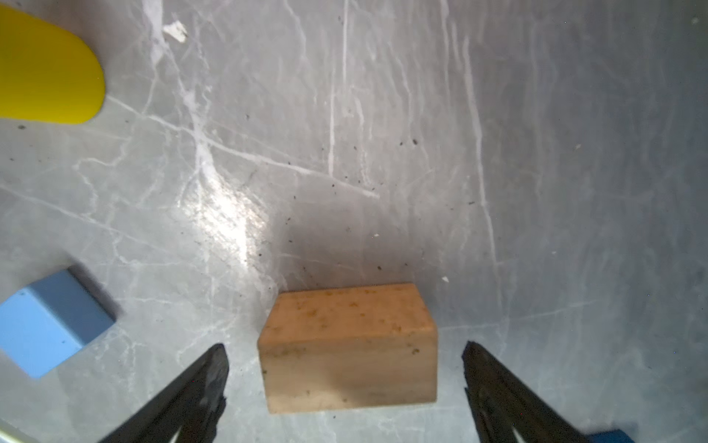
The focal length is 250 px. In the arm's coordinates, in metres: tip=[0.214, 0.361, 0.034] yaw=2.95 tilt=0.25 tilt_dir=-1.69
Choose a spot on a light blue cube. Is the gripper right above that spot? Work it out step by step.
Light blue cube: at (52, 317)
Where the gripper would land: (343, 356)
Offset right in the picture ≈ -0.112 m
Offset up in the picture ≈ 0.013 m
Picture right, in the arm's axes = (cos(yaw), sin(yaw)) = (cos(2.95), sin(2.95)) = (-0.982, 0.190)
Picture up, in the arm's axes = (-sin(yaw), cos(yaw)) = (-0.190, -0.982)
Move = offset right × picture right + offset up × picture up = -0.112 × (-0.982, 0.190) + 0.013 × (-0.190, -0.982) = (0.108, -0.034) m
New position = tip + move = (0.214, 0.361) + (0.108, -0.034) = (0.322, 0.327) m
Distance to move = √(0.108² + (-0.034)²) = 0.113 m
Lined up (within 0.02 m)? 0.113 ≥ 0.02, so no
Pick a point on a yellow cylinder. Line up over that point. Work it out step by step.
Yellow cylinder: at (52, 86)
Where the gripper would land: (343, 356)
Offset right in the picture ≈ -0.089 m
Offset up in the picture ≈ 0.089 m
Picture right, in the arm's axes = (cos(yaw), sin(yaw)) = (cos(2.95), sin(2.95)) = (-0.982, 0.190)
Picture up, in the arm's axes = (-sin(yaw), cos(yaw)) = (-0.190, -0.982)
Move = offset right × picture right + offset up × picture up = -0.089 × (-0.982, 0.190) + 0.089 × (-0.190, -0.982) = (0.070, -0.104) m
New position = tip + move = (0.214, 0.361) + (0.070, -0.104) = (0.284, 0.257) m
Distance to move = √(0.070² + (-0.104)²) = 0.125 m
Lined up to begin with (within 0.02 m)? 0.125 ≥ 0.02, so no
